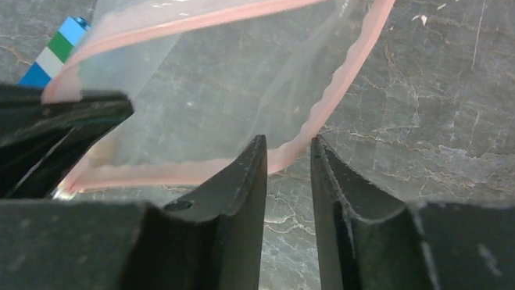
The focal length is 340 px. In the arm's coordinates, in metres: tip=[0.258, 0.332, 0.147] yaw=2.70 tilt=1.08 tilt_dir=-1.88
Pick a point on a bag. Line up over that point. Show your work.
Bag: pixel (248, 67)
Where the gripper would land: (329, 152)
Error right in the picture ≈ -0.072 m
Error up in the picture ≈ 0.078 m
Picture right, in the arm's axes = (cos(yaw), sin(yaw)) = (cos(2.70), sin(2.70)) = (-0.904, 0.427)
Picture up, in the arm's axes = (-sin(yaw), cos(yaw)) = (-0.427, -0.904)
Move = error right × picture right + error up × picture up = -0.072 × (-0.904, 0.427) + 0.078 × (-0.427, -0.904) = (0.032, -0.101) m
Target = tip + move = (0.258, 0.332) + (0.032, -0.101) = (0.290, 0.231) m
Length of the move = √(0.032² + (-0.101)²) = 0.106 m
Lined up already (within 0.02 m)? 0.106 ≥ 0.02, so no
